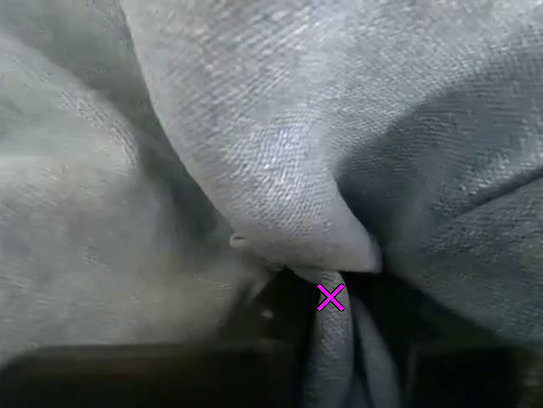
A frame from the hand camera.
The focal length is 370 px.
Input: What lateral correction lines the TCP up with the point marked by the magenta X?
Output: Left: 0.004 meters.
